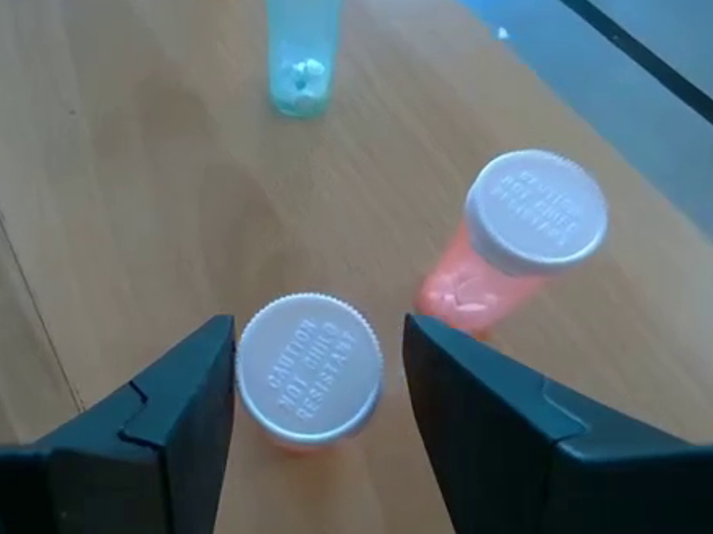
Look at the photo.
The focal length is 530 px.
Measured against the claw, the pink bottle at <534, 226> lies right.
